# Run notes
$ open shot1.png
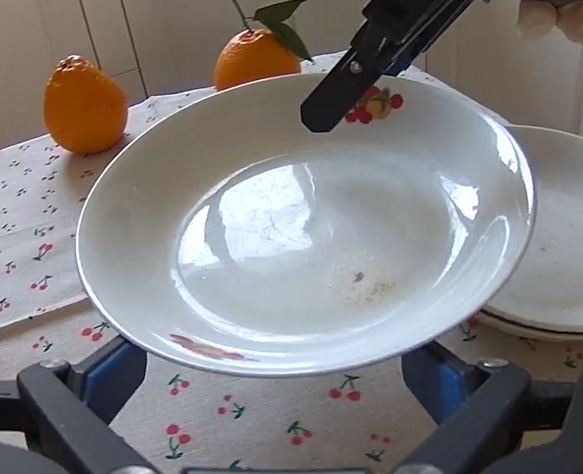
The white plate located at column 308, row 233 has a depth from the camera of 190 mm.
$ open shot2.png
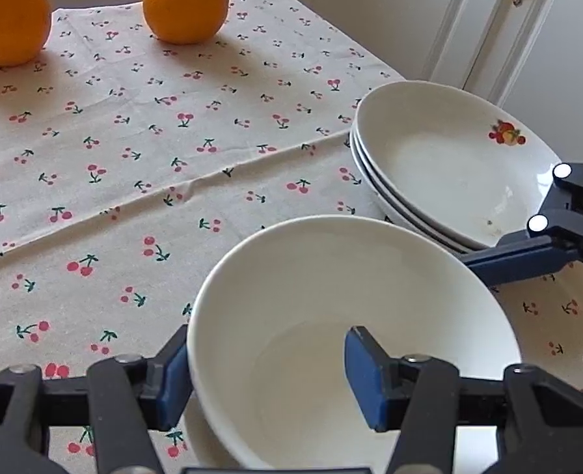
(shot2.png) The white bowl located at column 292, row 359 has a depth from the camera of 176 mm.
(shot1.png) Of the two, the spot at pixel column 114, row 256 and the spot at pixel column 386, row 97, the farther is the spot at pixel column 386, row 97.
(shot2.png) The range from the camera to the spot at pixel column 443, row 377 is 97 mm.
